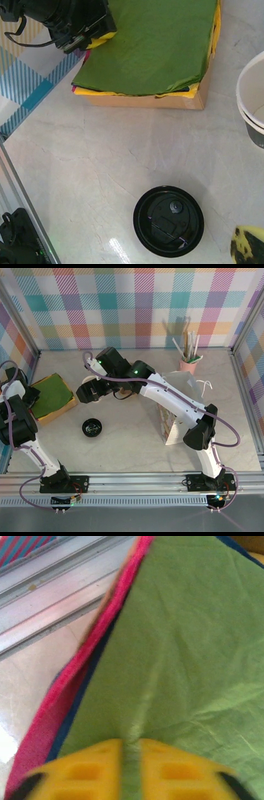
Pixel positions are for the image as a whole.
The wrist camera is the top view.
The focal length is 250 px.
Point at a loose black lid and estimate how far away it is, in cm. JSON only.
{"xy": [169, 221], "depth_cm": 33.9}
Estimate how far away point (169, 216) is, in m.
0.341
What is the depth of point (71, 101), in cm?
50.1
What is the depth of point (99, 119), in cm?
45.8
